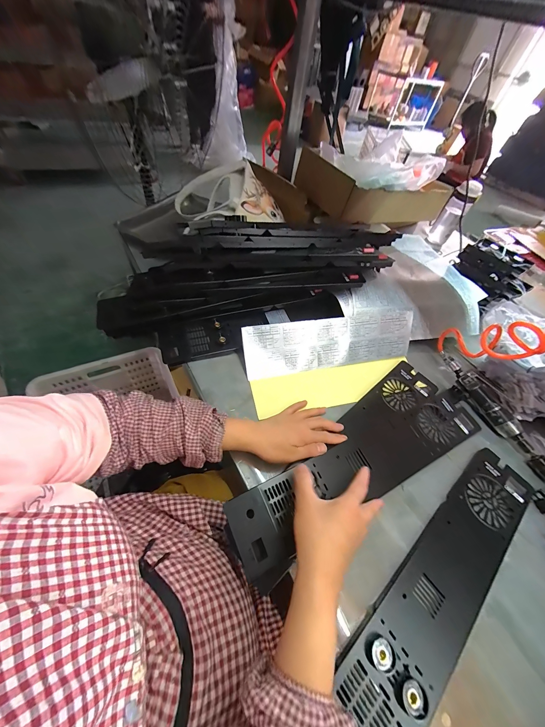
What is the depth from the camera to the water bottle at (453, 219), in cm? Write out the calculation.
Edges: (475, 180), (430, 245)
Actual span across the view ~ 28.0 cm
Span in the image = sqrt((475 - 430)**2 + (245 - 180)**2) = 79 px
Focal length ~ 250 px
Distance = focal length * actual span / span in the image = 250 * 28.0 / 79 = 88.6 cm
